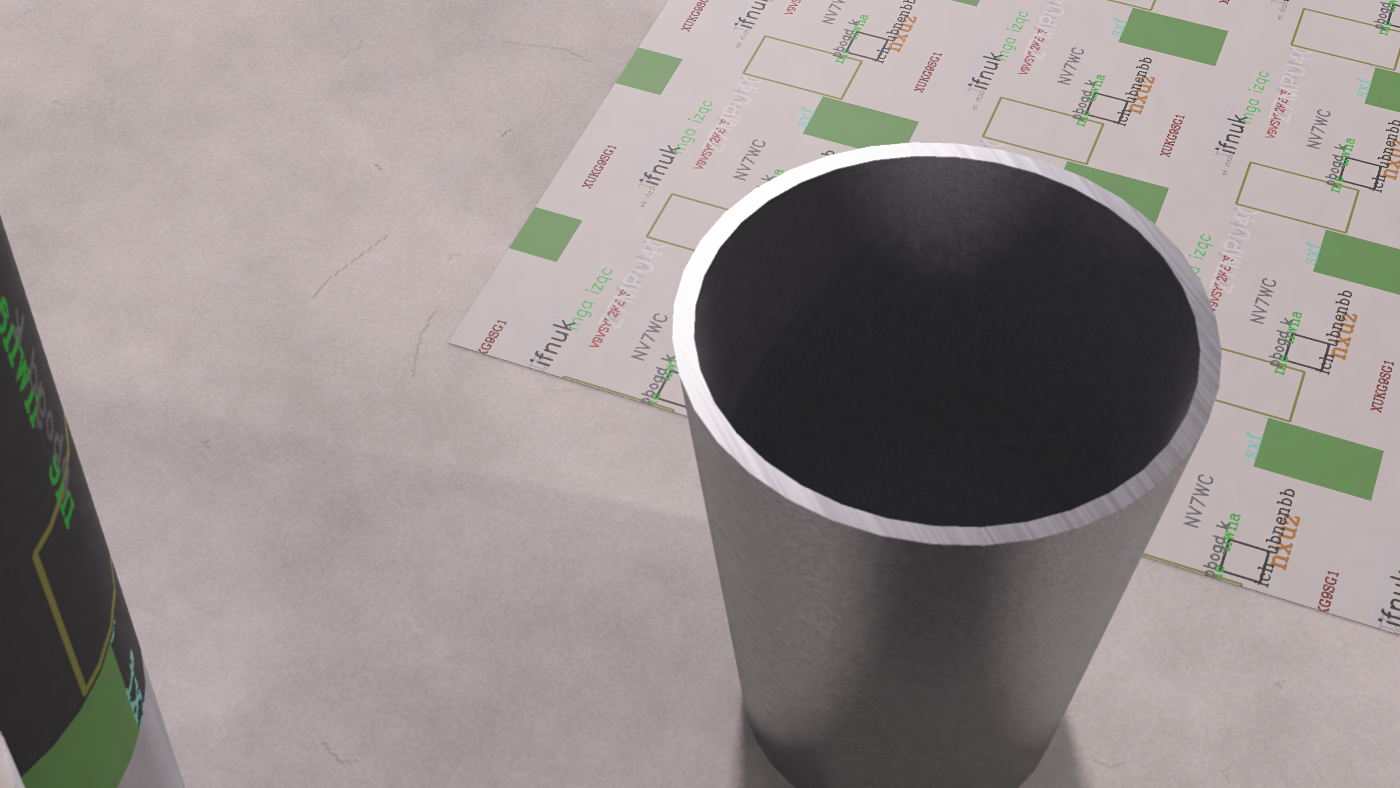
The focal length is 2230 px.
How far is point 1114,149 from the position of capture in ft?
1.574

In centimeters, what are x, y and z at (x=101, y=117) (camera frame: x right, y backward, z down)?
(-13.1, -48.6, -6.0)

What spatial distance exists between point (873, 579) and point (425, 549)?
0.128 metres

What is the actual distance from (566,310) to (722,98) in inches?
2.82

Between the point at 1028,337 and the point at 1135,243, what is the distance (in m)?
0.032

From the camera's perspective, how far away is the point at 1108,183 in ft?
1.551

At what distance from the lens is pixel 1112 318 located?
344 millimetres

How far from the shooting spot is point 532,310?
0.448 meters

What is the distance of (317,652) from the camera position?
0.393 meters

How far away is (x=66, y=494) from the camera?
11.63 inches

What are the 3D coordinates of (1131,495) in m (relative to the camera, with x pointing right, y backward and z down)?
(0.058, -0.299, 0.014)

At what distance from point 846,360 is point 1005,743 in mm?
67

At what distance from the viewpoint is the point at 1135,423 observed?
1.125ft

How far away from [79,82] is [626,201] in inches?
5.03

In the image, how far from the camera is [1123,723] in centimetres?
38.4

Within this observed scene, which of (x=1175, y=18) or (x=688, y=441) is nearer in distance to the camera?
(x=688, y=441)

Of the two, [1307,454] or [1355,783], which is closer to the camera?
[1355,783]

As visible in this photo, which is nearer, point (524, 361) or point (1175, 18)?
point (524, 361)

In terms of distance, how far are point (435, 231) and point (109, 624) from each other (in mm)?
162

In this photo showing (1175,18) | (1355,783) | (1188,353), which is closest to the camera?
(1188,353)

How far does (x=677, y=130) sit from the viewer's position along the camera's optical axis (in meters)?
0.483

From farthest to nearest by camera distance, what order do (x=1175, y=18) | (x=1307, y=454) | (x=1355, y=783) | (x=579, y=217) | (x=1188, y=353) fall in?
(x=1175, y=18) → (x=579, y=217) → (x=1307, y=454) → (x=1355, y=783) → (x=1188, y=353)

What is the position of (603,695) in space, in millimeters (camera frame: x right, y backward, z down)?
(-17, -387, 52)
